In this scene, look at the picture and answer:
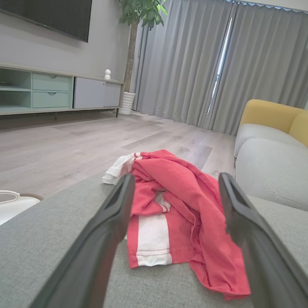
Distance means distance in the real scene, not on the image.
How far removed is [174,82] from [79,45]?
1.744m

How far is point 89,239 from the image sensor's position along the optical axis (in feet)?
0.224

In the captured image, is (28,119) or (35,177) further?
(28,119)

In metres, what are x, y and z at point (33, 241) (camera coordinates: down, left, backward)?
(0.109, 0.149, -0.265)

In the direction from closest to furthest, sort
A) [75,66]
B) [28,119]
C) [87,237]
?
[87,237] → [28,119] → [75,66]

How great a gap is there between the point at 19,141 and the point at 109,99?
1425 mm

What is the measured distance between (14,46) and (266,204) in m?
2.282

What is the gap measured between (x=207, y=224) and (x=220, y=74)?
144.56 inches

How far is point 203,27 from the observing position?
3.402 metres

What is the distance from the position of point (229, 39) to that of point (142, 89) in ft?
5.530

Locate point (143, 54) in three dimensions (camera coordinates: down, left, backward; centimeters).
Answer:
(-178.0, 17.7, -383.8)

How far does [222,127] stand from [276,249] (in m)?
3.769

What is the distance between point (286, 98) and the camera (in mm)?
3159

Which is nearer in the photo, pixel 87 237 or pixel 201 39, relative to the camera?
pixel 87 237

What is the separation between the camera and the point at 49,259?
0.785 feet

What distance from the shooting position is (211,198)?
29.4 cm

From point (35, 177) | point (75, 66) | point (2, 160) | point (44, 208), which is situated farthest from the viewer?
point (75, 66)

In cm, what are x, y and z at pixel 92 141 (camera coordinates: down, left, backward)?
(-10.3, 52.5, -186.6)

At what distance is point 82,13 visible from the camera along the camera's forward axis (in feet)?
7.689

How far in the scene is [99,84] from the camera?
8.302 ft

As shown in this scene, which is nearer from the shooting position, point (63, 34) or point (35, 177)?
point (35, 177)

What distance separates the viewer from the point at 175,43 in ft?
11.870

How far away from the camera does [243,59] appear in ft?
10.769
